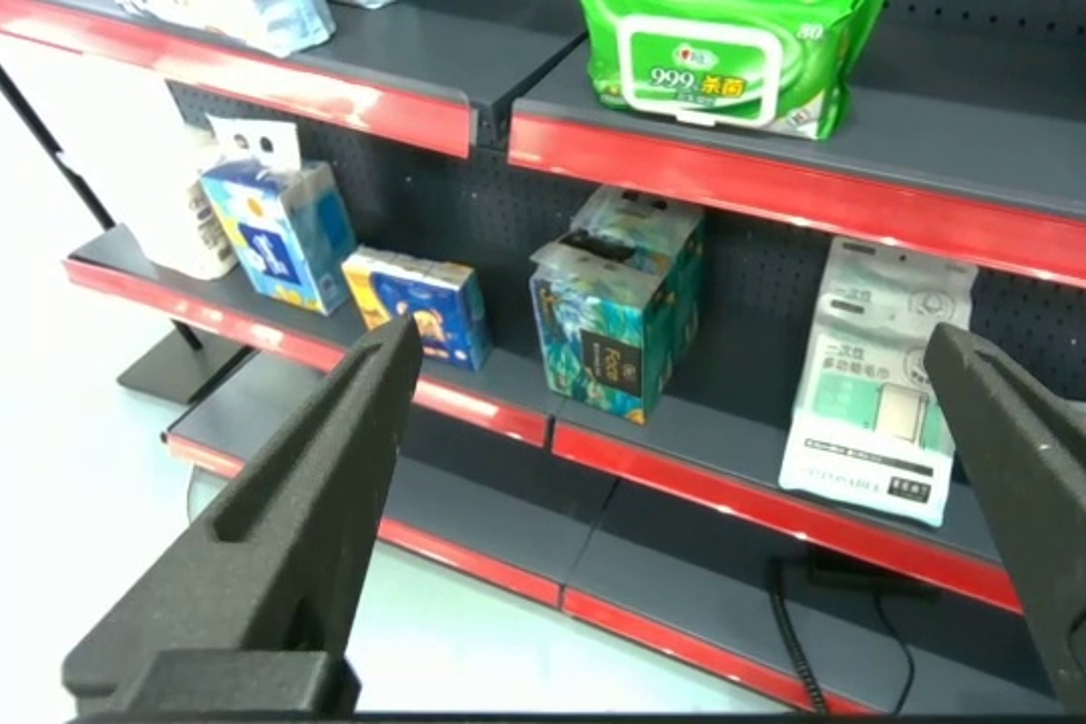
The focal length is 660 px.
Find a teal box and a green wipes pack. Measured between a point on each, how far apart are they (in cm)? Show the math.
Teal box: at (278, 208), depth: about 76.0 cm
Green wipes pack: at (706, 61), depth: about 44.0 cm
Difference across the image: about 45.7 cm
Depth difference = 76.0 - 44.0 = 32.0 cm
Total distance = sqrt(difference across the image^2 + depth difference^2) = sqrt(45.7^2 + 32.0^2) = 55.8 cm
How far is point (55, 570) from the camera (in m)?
1.07
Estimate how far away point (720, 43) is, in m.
0.43
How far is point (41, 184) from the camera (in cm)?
172.2
